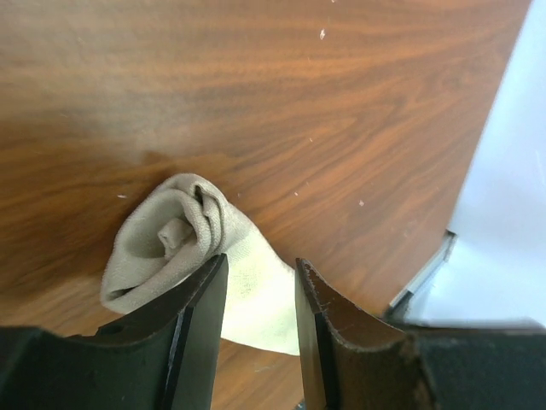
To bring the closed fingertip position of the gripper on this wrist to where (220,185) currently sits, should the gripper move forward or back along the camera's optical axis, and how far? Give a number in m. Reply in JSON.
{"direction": "forward", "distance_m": 0.026}

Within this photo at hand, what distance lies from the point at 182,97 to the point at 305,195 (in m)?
0.12

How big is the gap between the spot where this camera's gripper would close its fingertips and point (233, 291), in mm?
24

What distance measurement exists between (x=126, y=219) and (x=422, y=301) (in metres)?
0.78

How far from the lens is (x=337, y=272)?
33.9cm

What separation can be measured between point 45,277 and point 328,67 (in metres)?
0.18

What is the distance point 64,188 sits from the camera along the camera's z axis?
0.392ft

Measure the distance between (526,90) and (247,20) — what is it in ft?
1.87

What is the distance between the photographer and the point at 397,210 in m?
0.39

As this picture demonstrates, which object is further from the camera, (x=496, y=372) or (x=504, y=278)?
(x=504, y=278)

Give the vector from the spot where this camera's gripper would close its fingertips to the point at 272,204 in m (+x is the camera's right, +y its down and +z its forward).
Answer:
(0.004, -0.026, 0.065)

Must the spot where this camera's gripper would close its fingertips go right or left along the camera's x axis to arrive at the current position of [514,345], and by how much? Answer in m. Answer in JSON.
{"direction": "right", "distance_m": 0.032}

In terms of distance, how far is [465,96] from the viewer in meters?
0.40

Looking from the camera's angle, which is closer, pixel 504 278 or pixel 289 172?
pixel 289 172

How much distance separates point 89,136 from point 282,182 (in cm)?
11.7

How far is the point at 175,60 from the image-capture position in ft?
0.42

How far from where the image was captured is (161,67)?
0.416ft

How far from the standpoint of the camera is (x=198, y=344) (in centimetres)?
9.1

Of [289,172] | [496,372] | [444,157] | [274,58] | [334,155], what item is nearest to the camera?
[496,372]

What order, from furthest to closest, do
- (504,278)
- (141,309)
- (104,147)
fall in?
(504,278) > (104,147) > (141,309)

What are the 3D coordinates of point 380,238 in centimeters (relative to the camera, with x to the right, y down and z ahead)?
(11.9, 3.6, 38.9)

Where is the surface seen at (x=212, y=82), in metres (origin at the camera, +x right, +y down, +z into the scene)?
(-0.029, -0.055, 0.145)

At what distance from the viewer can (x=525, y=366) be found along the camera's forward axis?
3.2cm

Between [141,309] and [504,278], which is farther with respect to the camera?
[504,278]

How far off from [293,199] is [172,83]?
0.383 ft

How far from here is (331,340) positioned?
6.5cm

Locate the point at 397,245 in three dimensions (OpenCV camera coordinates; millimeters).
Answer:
(165, 52, 459)
